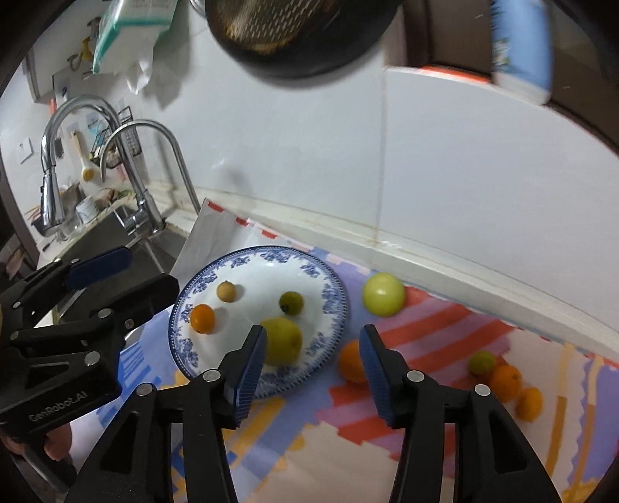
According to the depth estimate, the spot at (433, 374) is 20.1 centimetres from the camera.
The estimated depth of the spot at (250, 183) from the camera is 34.7 centimetres.
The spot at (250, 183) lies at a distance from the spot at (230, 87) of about 15.5 centimetres.
